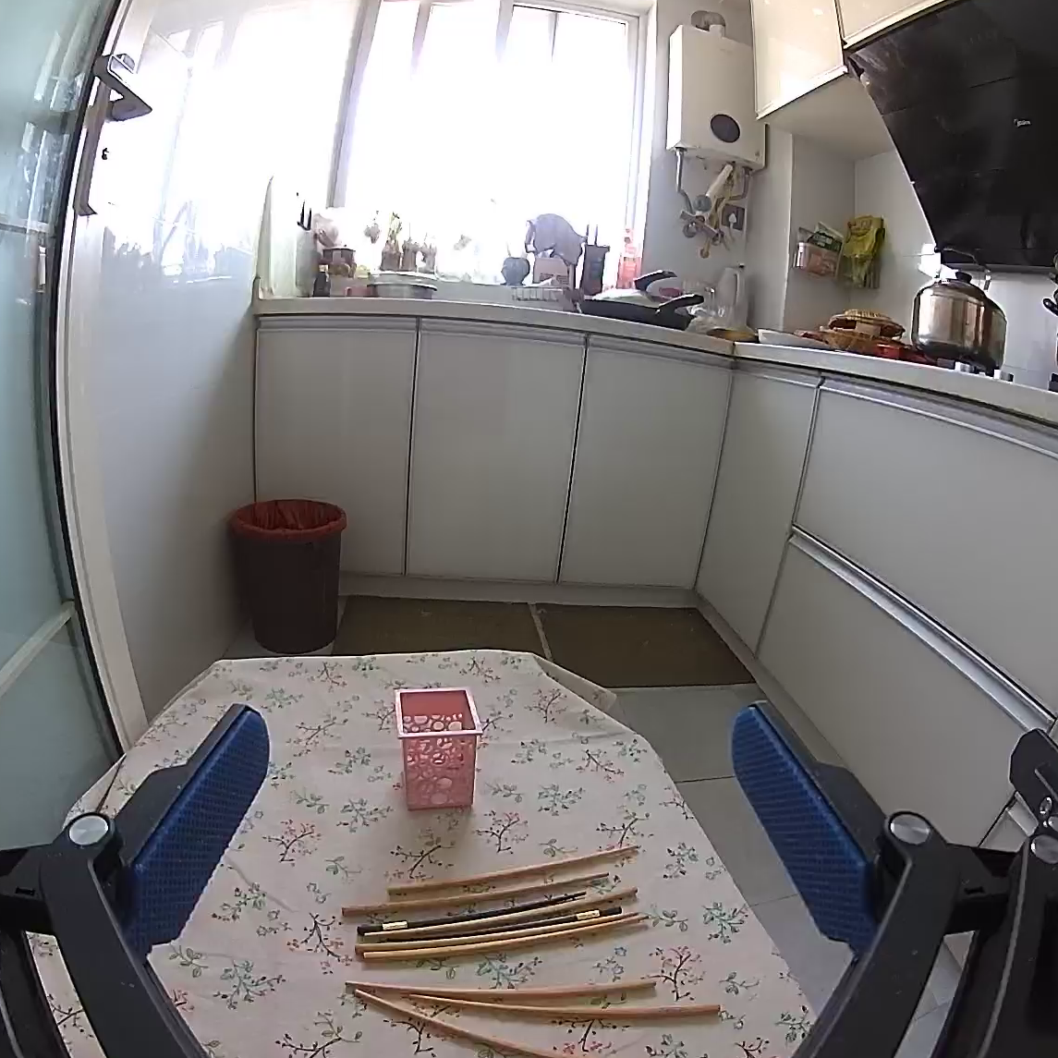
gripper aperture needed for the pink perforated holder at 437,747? The width across the pink perforated holder at 437,747 works out to 7.1 cm.
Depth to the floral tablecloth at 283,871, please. The scene depth at the floral tablecloth at 283,871 is 42.7 cm.
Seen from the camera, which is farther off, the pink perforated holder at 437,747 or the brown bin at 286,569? Looking at the pink perforated holder at 437,747 and the brown bin at 286,569, the one further back is the brown bin.
